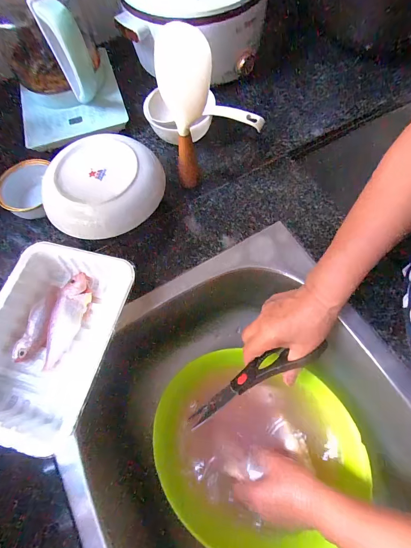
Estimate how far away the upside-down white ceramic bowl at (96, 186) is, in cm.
40.5
